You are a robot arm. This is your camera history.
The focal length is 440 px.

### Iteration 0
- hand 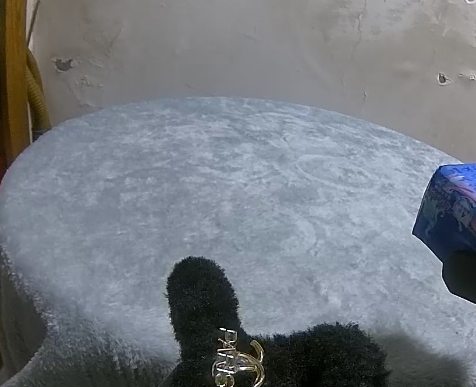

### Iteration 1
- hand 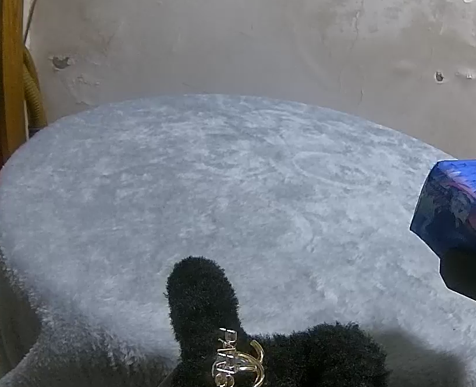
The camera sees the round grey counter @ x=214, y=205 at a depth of 36.5 cm.
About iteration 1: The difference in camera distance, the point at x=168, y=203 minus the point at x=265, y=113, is -28.2 cm.
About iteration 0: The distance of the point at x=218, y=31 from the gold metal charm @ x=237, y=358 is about 103.8 cm.
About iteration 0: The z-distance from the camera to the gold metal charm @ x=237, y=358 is 10.9 cm.
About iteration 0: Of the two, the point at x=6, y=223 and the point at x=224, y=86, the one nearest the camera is the point at x=6, y=223.
